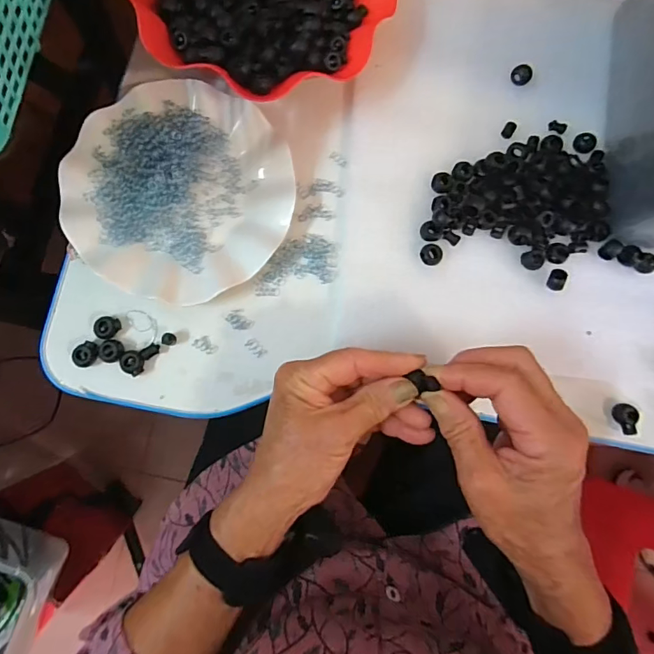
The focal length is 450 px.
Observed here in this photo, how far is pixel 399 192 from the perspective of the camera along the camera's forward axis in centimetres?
38.7

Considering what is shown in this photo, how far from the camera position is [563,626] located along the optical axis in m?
0.30

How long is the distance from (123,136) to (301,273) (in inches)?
7.25

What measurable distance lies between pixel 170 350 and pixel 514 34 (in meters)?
0.43

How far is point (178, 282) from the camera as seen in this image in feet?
1.13

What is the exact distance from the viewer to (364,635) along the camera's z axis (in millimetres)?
338

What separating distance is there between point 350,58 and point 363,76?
0.05 m

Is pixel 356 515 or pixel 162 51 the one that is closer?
pixel 162 51

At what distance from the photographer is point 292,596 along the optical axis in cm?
37.6

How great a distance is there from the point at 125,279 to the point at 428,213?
25.3 centimetres

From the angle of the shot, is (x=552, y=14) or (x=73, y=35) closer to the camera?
(x=552, y=14)

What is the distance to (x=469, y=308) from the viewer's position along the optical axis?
387 mm

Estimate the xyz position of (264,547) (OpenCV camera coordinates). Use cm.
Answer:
(-4.1, 13.7, 30.2)

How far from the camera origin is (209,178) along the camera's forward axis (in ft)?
1.20

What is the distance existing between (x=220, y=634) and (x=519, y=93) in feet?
1.61

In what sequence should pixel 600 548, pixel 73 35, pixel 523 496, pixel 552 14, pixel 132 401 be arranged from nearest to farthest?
pixel 523 496 < pixel 132 401 < pixel 552 14 < pixel 73 35 < pixel 600 548

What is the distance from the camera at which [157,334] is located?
0.35 meters

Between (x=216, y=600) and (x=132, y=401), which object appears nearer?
(x=216, y=600)

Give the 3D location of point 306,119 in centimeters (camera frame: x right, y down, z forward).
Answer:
(-1.9, -18.9, 39.1)

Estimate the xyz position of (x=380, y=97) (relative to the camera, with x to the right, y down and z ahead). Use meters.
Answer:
(0.048, -0.210, 0.396)

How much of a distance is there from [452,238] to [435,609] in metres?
0.30

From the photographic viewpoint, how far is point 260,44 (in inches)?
12.61

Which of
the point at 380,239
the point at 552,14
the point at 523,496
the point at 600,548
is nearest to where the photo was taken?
the point at 523,496
